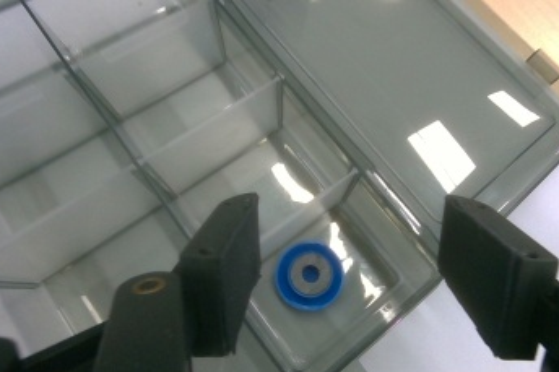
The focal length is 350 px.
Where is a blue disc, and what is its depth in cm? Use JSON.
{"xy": [309, 276], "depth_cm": 15.1}
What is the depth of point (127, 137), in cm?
16.8
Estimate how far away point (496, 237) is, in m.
0.075
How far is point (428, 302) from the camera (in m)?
0.161
